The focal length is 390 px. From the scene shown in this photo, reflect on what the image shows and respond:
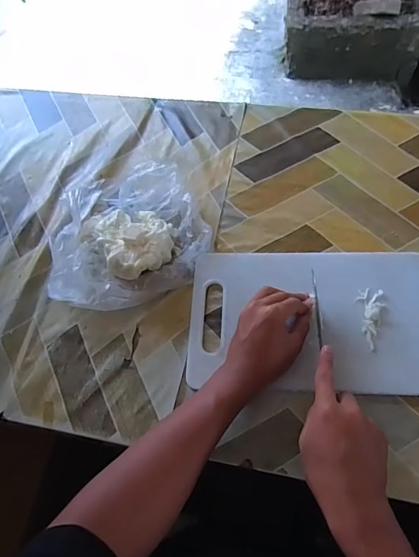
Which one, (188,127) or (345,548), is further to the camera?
(188,127)

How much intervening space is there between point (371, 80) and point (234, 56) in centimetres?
75.1

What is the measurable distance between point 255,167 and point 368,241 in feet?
0.724

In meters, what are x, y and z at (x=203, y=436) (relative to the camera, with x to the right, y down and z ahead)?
(-0.006, 0.165, 0.403)

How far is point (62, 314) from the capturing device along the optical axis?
0.572 meters

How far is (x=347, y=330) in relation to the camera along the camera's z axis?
0.511m

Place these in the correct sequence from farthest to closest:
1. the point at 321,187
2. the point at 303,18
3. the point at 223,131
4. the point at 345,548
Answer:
the point at 303,18, the point at 223,131, the point at 321,187, the point at 345,548

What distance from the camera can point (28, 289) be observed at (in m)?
0.586

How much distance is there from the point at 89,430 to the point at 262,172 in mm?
462

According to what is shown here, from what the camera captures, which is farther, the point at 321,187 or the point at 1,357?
the point at 321,187

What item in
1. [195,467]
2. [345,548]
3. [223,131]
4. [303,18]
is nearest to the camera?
[345,548]

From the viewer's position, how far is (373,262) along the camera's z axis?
53.4 centimetres

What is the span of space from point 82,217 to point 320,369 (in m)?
0.419

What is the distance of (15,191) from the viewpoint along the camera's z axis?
26.80 inches

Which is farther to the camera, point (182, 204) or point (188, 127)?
point (188, 127)

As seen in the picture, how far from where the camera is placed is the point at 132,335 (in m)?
0.545

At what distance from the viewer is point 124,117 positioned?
0.735 m

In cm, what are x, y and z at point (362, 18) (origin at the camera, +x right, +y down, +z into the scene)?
(72.8, -123.2, 187.0)

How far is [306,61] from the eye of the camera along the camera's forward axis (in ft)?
6.599

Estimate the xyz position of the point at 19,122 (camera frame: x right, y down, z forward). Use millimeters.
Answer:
(-352, -290, 757)

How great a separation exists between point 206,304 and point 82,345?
18.0cm

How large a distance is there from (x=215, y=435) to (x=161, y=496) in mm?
81

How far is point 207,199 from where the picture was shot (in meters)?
0.631
